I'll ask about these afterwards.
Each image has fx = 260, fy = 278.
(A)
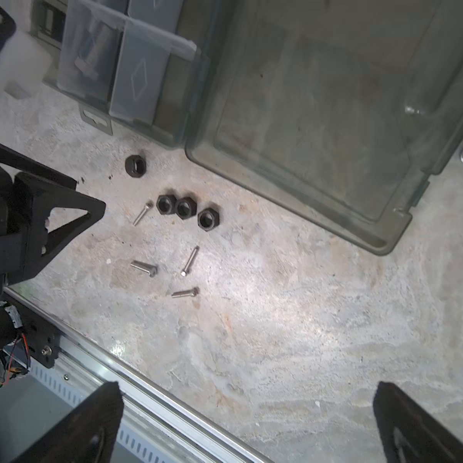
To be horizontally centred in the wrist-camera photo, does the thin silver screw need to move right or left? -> right
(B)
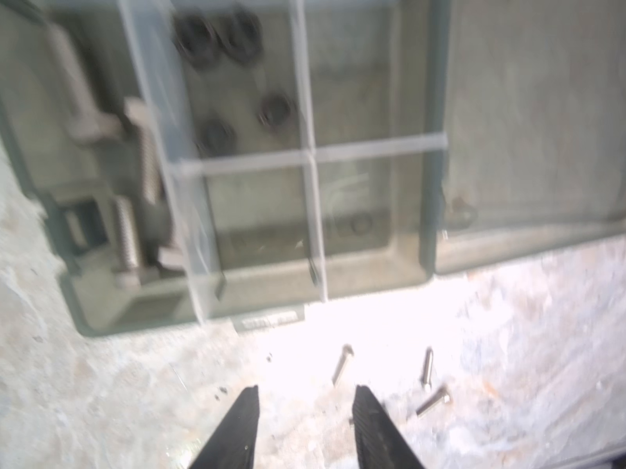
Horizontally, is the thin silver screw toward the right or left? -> right
